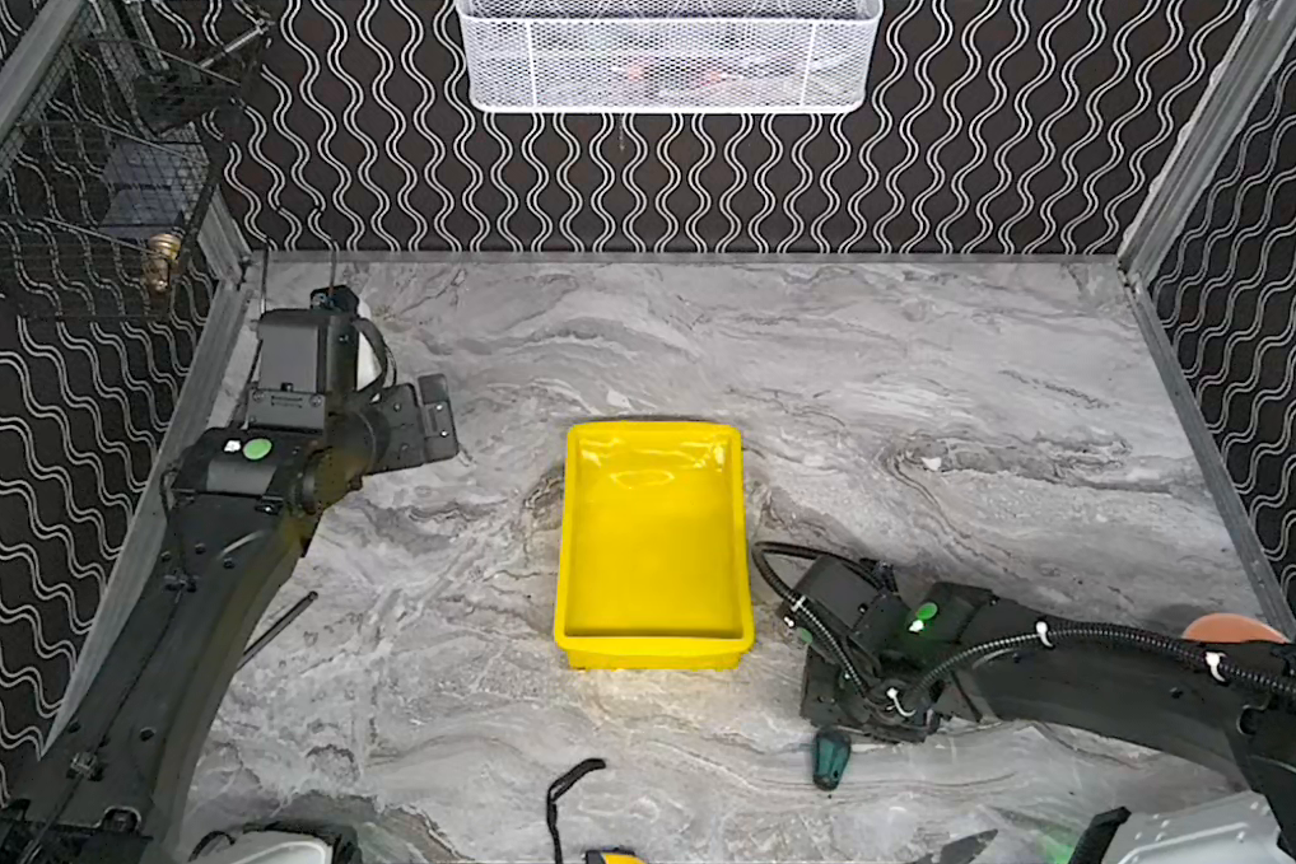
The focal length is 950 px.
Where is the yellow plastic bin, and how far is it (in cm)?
(655, 560), 97.1 cm
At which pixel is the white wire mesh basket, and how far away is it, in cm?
(709, 23), 61.2 cm
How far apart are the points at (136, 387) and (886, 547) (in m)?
0.829
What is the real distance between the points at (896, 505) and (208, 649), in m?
0.724
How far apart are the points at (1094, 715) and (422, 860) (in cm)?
55.6
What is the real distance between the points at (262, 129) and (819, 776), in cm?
92.4
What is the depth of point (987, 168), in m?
1.164
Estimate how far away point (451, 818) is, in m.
0.813
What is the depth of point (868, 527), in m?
0.992
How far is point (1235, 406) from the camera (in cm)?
107.9
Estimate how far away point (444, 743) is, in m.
0.856
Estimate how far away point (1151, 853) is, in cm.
61.1
